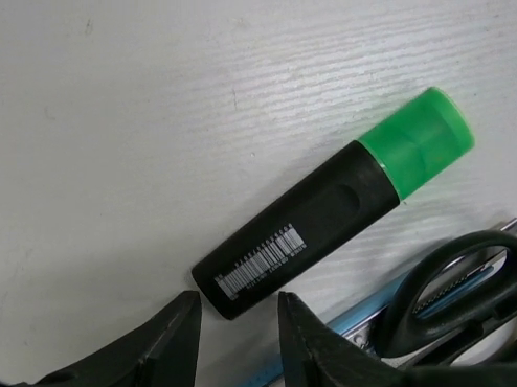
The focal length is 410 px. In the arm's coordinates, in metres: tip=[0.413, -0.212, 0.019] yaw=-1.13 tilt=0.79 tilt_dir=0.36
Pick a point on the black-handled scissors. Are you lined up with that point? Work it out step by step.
Black-handled scissors: at (500, 298)
Spot straight below the gripper: (238, 299)
Gap right in the image ≈ 0.092 m
Gap up in the image ≈ 0.000 m
Image right, in the arm's axes = (cos(yaw), sin(yaw)) = (cos(-1.13), sin(-1.13)) = (0.427, -0.904)
Image up, in the arm's axes = (-sin(yaw), cos(yaw)) = (0.904, 0.427)
Move = gap right · image right + gap up · image up = 0.092 · (0.427, -0.904) + 0.000 · (0.904, 0.427) = (0.039, -0.083) m
New position = tip + move = (0.413, -0.212) + (0.039, -0.083) = (0.452, -0.295) m
Length of the move = √(0.039² + (-0.083)²) = 0.092 m
Lined up (within 0.02 m)? 0.092 ≥ 0.02, so no
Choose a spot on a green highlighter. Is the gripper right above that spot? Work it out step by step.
Green highlighter: at (363, 181)
Spot straight below the gripper: (238, 299)
Gap right in the image ≈ 0.041 m
Gap up in the image ≈ 0.040 m
Image right, in the arm's axes = (cos(yaw), sin(yaw)) = (cos(-1.13), sin(-1.13)) = (0.427, -0.904)
Image up, in the arm's axes = (-sin(yaw), cos(yaw)) = (0.904, 0.427)
Move = gap right · image right + gap up · image up = 0.041 · (0.427, -0.904) + 0.040 · (0.904, 0.427) = (0.054, -0.020) m
New position = tip + move = (0.413, -0.212) + (0.054, -0.020) = (0.467, -0.232) m
Length of the move = √(0.054² + (-0.020)²) = 0.058 m
Lined up (within 0.02 m)? 0.058 ≥ 0.02, so no
